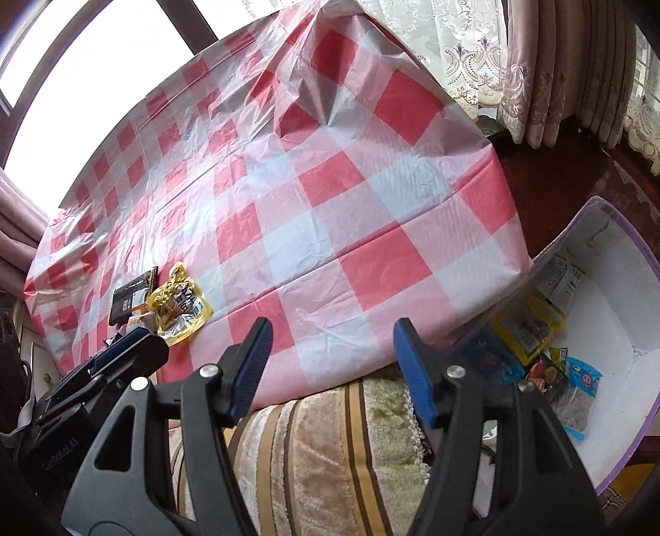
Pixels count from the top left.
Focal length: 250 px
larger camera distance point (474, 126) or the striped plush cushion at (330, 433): point (474, 126)
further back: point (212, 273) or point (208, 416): point (212, 273)
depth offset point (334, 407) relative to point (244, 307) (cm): -6.8
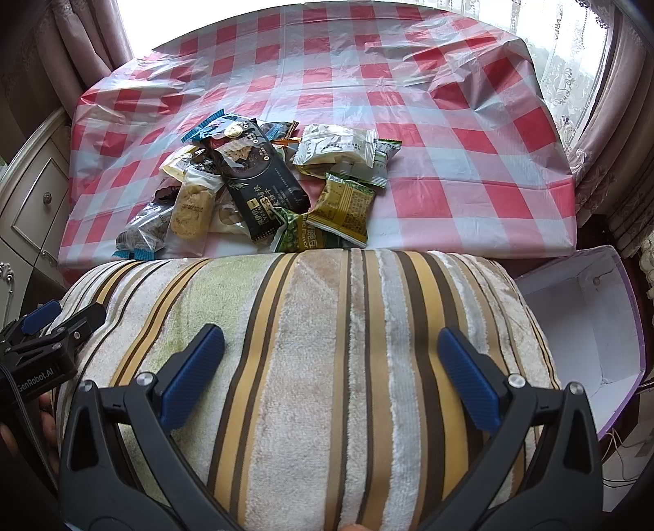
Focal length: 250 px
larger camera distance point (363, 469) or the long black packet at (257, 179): long black packet at (257, 179)
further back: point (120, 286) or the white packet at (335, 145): white packet at (335, 145)
